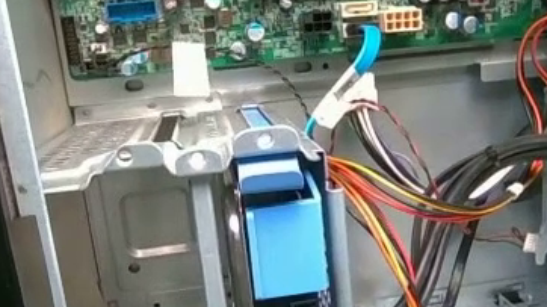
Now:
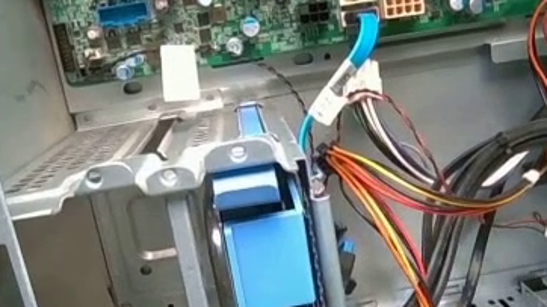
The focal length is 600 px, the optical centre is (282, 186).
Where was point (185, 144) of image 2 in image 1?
[197, 136]
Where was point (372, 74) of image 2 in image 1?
[368, 86]
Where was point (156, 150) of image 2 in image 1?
[171, 140]
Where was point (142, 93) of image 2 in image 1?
[143, 90]
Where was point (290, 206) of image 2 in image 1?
[308, 195]
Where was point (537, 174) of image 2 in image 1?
[521, 187]
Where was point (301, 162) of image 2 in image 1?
[320, 154]
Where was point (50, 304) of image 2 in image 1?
hidden
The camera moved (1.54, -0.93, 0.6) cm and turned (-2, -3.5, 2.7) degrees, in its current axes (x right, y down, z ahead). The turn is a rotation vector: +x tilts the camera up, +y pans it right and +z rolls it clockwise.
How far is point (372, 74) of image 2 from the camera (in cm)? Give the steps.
Match in image 1: (368, 86)
Lens distortion: small
With the camera's turn undone = (368, 86) rotated by (2, 3.5, -2.7) degrees = (401, 58)
Shift in x = 401 - 372 = 29 px
Pixels from centre = 401 - 282 = 119 px
Depth = (focal length * move right - pixels from centre * move ahead) / shift = (600 * 1.54 - 119 * 0.6) / 29 = (924 - 71.4) / 29 = 852.6 / 29 = 29.4 cm
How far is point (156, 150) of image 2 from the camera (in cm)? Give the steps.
Match in image 1: (171, 140)
Lens distortion: small
With the camera's turn undone = (171, 140) rotated by (2, 3.5, -2.7) degrees = (206, 124)
Shift in x = 206 - 156 = 50 px
Pixels from centre = 206 - 282 = -76 px
Depth = (focal length * move right - pixels from centre * move ahead) / shift = (600 * 1.54 - (-76) * 0.6) / 50 = (924 - (-45.6)) / 50 = 969.6 / 50 = 19.4 cm
